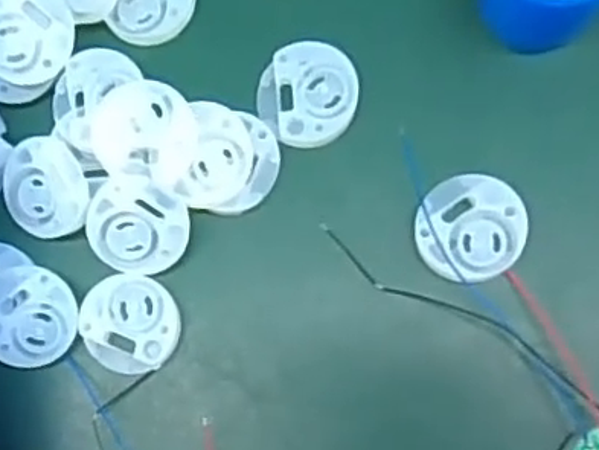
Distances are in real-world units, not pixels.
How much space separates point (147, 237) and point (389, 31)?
84 millimetres

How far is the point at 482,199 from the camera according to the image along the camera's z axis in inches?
9.19

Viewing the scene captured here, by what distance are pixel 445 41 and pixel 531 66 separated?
0.022 metres

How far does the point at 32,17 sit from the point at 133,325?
0.275 ft

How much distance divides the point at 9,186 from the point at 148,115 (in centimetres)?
4.3

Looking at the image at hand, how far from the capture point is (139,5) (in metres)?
0.249

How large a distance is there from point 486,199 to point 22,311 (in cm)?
12.1

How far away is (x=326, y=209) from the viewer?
23.9 cm

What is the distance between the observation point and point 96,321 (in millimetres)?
232

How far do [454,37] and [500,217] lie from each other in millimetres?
50

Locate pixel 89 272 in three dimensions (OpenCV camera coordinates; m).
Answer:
(-0.055, 0.012, 0.233)

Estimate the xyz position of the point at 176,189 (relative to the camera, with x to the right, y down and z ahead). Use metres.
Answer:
(-0.032, -0.009, 0.232)

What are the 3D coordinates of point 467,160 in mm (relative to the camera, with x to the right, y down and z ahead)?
(42, -16, 242)

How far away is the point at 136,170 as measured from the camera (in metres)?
0.229

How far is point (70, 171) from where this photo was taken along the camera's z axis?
232mm

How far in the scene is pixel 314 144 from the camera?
0.240 m

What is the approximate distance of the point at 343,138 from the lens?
24.3cm

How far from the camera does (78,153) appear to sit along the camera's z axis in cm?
23.1
